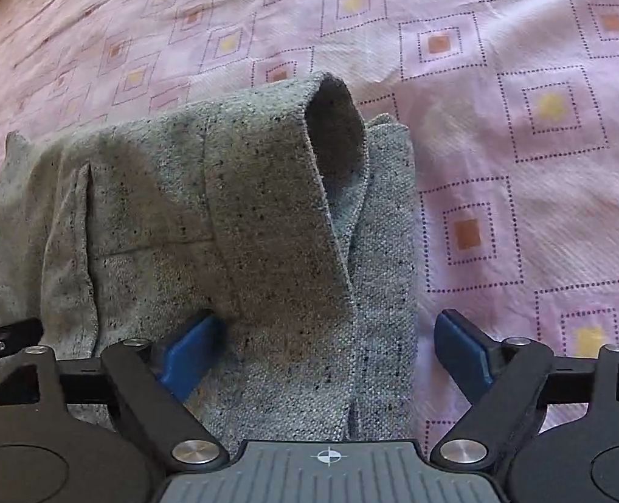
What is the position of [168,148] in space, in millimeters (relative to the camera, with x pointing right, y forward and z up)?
(-48, 146, 34)

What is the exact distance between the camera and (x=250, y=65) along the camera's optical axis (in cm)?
23.0

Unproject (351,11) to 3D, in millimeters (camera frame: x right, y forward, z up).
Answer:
(21, 210, 123)

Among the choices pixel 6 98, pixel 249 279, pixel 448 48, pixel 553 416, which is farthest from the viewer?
pixel 6 98

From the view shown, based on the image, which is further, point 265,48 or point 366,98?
point 265,48

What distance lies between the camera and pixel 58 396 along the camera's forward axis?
0.069 meters

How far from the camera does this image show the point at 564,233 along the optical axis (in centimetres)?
13.5

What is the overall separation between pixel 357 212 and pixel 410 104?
0.206ft

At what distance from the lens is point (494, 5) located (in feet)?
0.564

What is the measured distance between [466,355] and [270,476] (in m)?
0.066

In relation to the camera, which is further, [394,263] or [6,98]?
[6,98]

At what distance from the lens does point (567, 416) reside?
11.0 cm

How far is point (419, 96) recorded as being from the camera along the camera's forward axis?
0.173 metres

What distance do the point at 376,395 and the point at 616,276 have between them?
0.087 m

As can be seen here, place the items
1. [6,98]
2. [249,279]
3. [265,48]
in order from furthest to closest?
1. [6,98]
2. [265,48]
3. [249,279]

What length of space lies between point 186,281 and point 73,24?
400 millimetres

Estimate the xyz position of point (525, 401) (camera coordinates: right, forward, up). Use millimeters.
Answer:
(37, 70, -27)

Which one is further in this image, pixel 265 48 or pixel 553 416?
pixel 265 48

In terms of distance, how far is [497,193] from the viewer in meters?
0.149

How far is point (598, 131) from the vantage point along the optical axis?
0.449 ft

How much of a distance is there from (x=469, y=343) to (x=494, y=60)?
0.121 meters

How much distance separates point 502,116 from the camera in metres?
0.155

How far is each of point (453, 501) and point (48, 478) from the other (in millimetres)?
54
